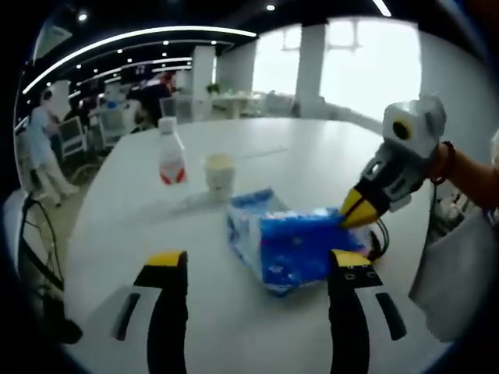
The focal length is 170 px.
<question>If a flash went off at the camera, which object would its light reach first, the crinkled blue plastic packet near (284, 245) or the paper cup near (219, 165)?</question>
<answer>the crinkled blue plastic packet</answer>
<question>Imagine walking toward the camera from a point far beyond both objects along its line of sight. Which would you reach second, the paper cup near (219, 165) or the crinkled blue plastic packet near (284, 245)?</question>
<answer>the crinkled blue plastic packet</answer>
